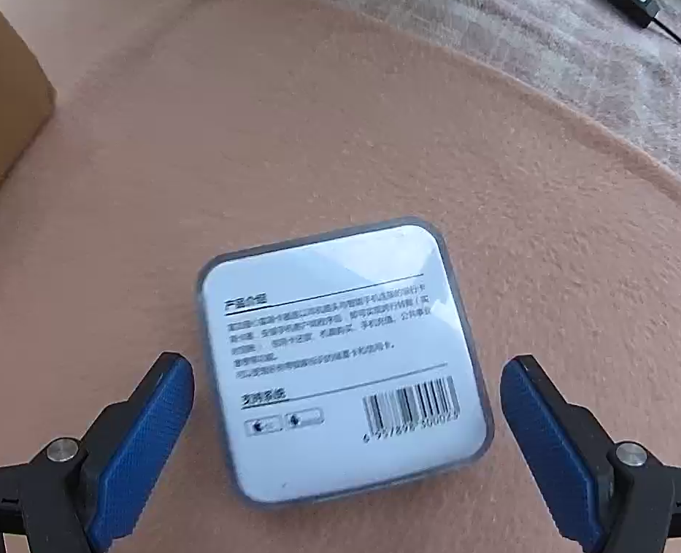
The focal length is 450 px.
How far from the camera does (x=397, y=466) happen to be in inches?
4.16

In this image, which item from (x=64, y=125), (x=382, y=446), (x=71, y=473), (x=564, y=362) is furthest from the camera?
(x=64, y=125)

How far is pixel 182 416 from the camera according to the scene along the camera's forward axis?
0.107 meters

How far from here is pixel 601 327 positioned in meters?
0.140

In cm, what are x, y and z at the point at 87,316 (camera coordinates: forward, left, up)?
(13.8, 8.7, -1.5)

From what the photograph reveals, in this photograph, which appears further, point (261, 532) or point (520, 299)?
point (520, 299)

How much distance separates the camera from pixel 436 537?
122mm

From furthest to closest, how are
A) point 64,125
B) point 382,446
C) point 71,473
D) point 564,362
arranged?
point 64,125, point 564,362, point 382,446, point 71,473

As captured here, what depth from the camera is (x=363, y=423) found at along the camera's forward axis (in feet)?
0.356

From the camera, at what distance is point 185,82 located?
164 mm

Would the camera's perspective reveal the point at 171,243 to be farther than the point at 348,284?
Yes

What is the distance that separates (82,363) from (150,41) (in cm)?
14.1

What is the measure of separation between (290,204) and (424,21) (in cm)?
10.9

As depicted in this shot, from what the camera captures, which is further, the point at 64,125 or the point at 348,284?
the point at 64,125

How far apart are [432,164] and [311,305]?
73 millimetres

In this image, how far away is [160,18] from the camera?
6.90 inches

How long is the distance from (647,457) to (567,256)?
93 mm

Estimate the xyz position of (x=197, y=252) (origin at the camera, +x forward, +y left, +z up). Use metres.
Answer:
(0.145, 0.048, 0.008)

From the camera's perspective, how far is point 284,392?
11.0 cm

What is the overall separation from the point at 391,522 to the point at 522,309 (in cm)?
8.0

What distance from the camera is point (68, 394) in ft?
0.429

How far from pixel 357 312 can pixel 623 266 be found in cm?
10.7

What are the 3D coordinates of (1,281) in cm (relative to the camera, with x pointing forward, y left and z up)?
(14.0, 13.2, -0.5)
